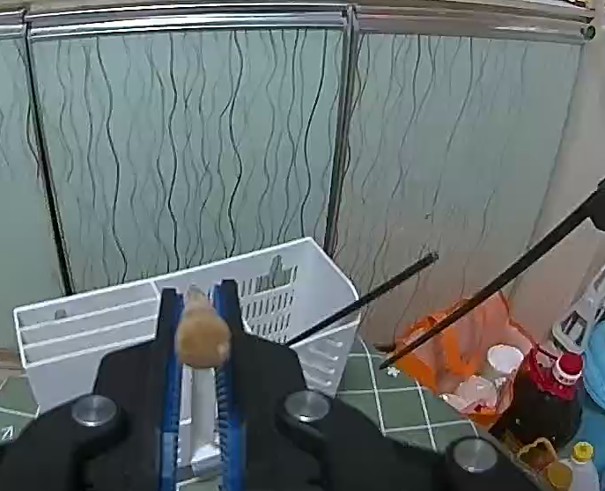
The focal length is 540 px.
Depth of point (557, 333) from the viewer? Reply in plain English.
Point (557, 333) has a depth from the camera of 94.3 cm.
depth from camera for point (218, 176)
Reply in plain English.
Point (218, 176) lies at roughly 81.8 cm from the camera.
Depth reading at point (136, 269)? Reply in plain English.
In camera coordinates, point (136, 269) has a depth of 89.8 cm.
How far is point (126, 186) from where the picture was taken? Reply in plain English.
The distance from the camera to point (126, 186) is 79.7 cm.
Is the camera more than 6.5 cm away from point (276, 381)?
Yep
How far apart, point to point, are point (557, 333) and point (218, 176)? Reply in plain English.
In the real scene, point (557, 333) and point (218, 176) are separated by 69.1 cm, point to point.
